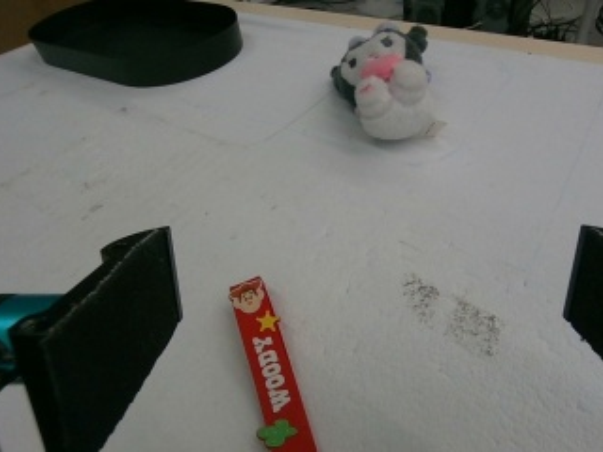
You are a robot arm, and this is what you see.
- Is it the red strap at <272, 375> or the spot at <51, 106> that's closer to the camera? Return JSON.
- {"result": "red strap at <272, 375>"}
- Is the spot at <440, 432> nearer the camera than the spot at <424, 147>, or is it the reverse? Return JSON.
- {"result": "spot at <440, 432>"}
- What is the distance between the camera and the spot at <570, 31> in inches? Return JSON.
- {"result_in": 65.6}
